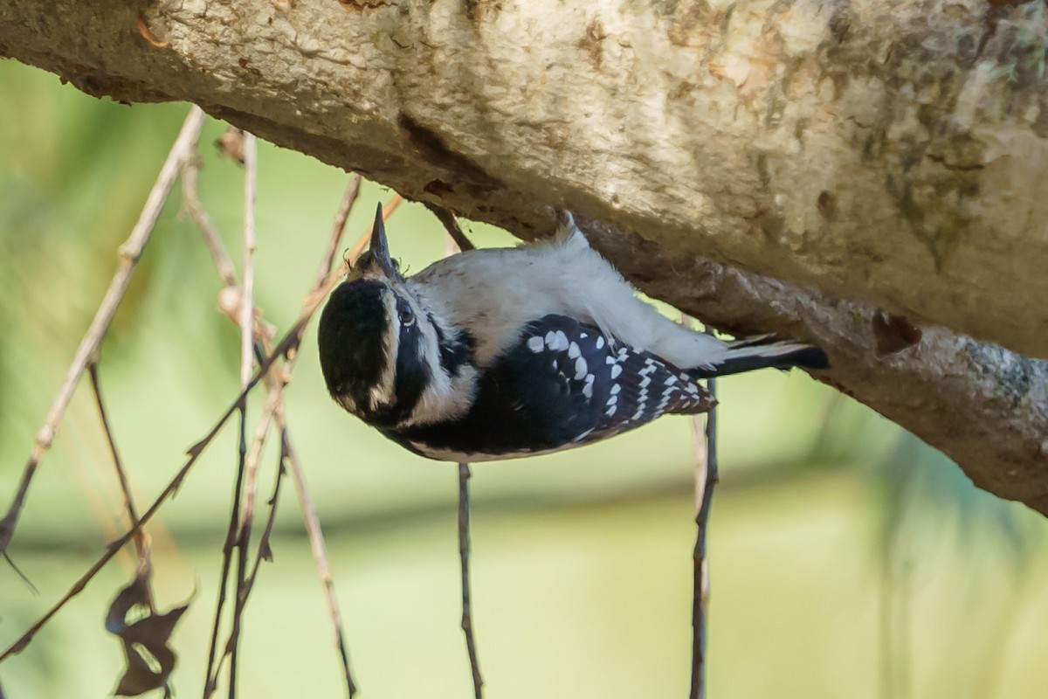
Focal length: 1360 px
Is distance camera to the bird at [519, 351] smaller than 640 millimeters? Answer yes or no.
Yes.

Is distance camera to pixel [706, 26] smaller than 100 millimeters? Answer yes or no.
No.

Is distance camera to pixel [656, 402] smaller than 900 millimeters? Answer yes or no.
Yes.

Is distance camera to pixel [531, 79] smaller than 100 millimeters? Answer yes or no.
No.

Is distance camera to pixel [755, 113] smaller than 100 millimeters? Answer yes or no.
No.

